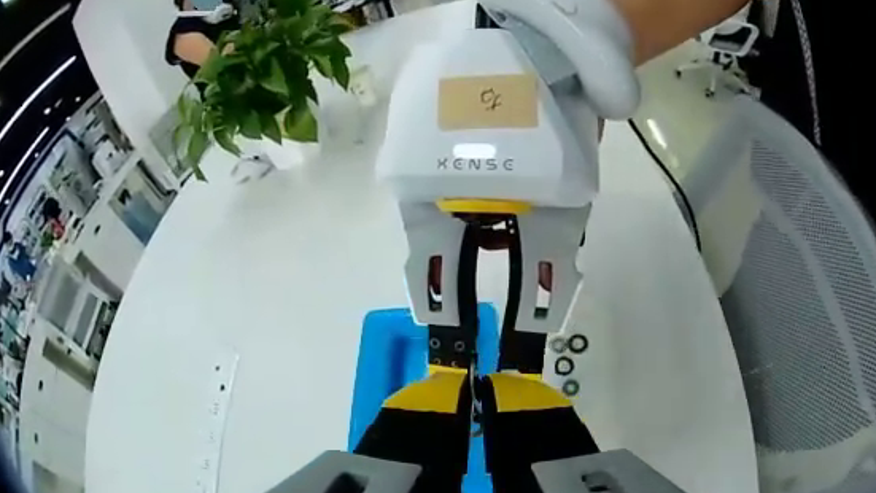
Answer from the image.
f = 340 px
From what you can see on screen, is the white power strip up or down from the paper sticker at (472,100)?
down
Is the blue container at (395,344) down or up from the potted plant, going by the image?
down
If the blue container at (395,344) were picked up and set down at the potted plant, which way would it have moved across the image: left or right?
left
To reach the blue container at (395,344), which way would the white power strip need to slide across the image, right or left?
right
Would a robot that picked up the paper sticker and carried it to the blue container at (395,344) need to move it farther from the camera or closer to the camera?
farther
